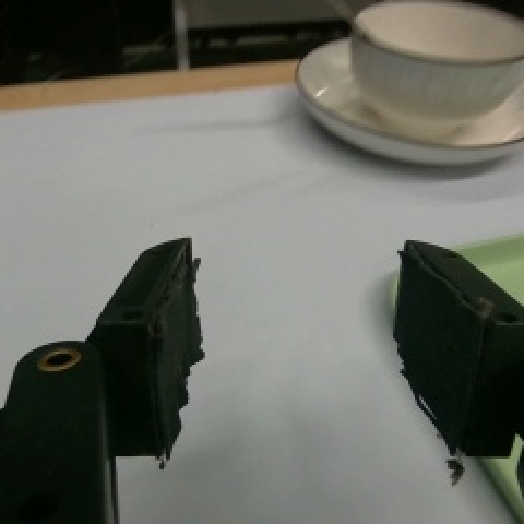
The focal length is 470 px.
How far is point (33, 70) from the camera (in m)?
1.83
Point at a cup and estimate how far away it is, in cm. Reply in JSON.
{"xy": [444, 81], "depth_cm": 26.9}
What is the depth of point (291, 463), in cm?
16.7
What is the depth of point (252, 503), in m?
0.16
